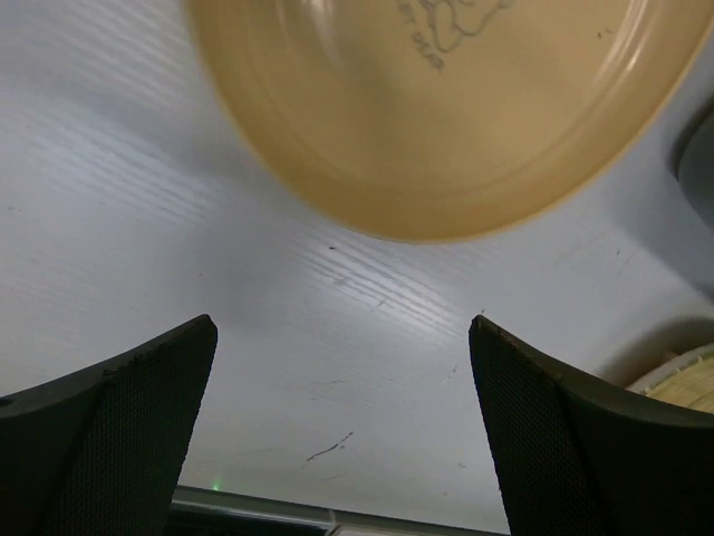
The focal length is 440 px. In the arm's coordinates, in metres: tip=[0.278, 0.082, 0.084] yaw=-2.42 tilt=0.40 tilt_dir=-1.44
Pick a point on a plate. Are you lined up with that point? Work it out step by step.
Plate: pixel (422, 120)
Going straight down, the gripper lands at: (310, 229)
Error right in the image ≈ 0.050 m
Error up in the image ≈ 0.051 m
Image right, in the arm's axes = (cos(yaw), sin(yaw)) = (cos(-2.42), sin(-2.42)) = (-0.751, -0.661)
Image up, in the arm's axes = (-sin(yaw), cos(yaw)) = (0.661, -0.751)
Move = error right × image right + error up × image up = 0.050 × (-0.751, -0.661) + 0.051 × (0.661, -0.751) = (-0.004, -0.071) m
New position = tip + move = (0.278, 0.082) + (-0.004, -0.071) = (0.274, 0.011) m
Distance to move = √((-0.004)² + (-0.071)²) = 0.071 m
Lined up (within 0.02 m)? 0.071 ≥ 0.02, so no
